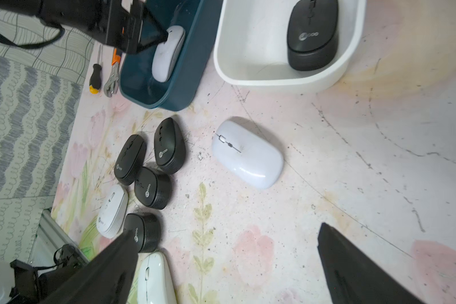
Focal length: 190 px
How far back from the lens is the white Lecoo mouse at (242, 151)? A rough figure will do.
About 10 in.

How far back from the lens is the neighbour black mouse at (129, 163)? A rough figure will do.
About 15 in.

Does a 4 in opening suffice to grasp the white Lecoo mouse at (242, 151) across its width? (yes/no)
Yes.

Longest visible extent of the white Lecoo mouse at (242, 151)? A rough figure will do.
About 4 in.

